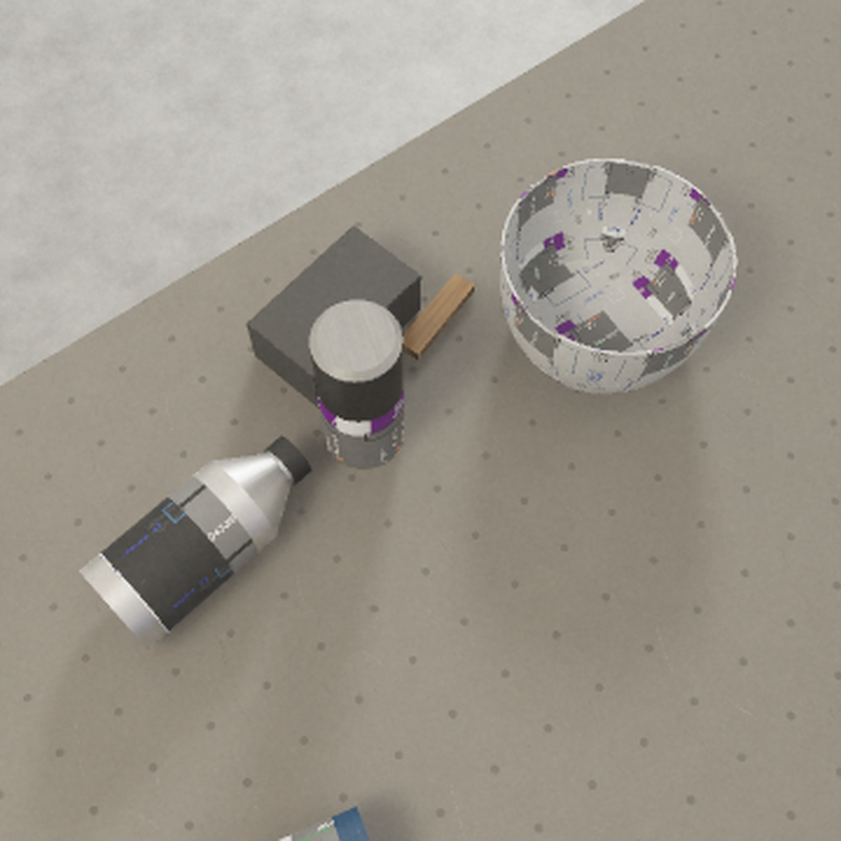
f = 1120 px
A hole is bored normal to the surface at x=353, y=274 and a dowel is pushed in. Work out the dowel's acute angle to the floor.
Approx. 90 degrees.

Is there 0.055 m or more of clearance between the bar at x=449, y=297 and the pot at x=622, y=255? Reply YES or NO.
NO.

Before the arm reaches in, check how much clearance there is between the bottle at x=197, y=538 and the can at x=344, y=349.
Approx. 0.023 m.

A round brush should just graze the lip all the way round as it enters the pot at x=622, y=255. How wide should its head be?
Approx. 0.144 m.

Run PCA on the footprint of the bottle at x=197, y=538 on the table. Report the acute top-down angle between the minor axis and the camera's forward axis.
Approx. 45 degrees.

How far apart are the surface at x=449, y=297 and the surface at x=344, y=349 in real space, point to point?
Approx. 0.179 m.

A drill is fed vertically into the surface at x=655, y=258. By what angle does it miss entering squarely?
Approx. 68 degrees.

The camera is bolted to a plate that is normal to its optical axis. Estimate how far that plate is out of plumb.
Approx. 65 degrees.

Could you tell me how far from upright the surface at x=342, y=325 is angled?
Approx. 90 degrees.

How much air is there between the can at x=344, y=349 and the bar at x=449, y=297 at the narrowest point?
Approx. 0.041 m.

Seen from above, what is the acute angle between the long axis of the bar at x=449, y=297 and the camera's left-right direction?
Approx. 54 degrees.

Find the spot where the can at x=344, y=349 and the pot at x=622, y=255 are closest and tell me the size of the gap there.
Approx. 0.083 m.

